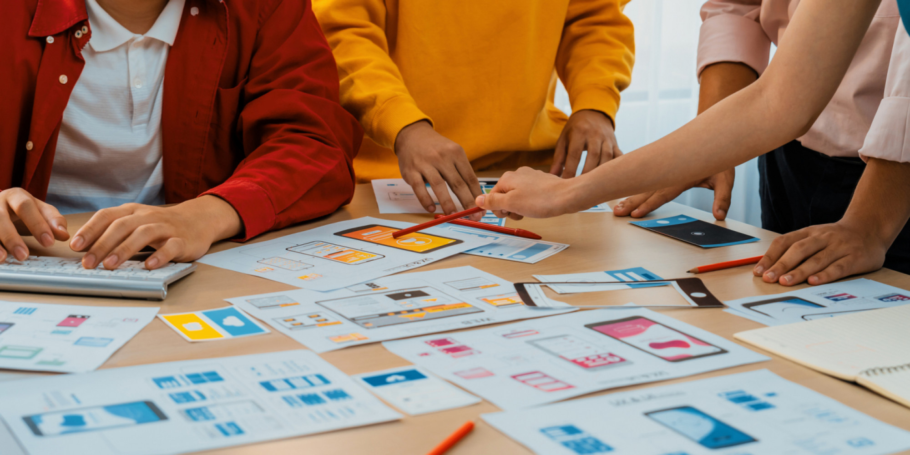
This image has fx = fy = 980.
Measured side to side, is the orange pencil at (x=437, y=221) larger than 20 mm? no
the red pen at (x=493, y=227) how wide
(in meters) 0.008 m
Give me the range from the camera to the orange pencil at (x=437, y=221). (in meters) 1.208 m
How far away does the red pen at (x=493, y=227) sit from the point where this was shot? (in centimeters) 121.9 cm
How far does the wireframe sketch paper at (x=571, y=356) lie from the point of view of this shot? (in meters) 0.842 m
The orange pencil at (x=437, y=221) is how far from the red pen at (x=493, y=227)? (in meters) 0.071 m
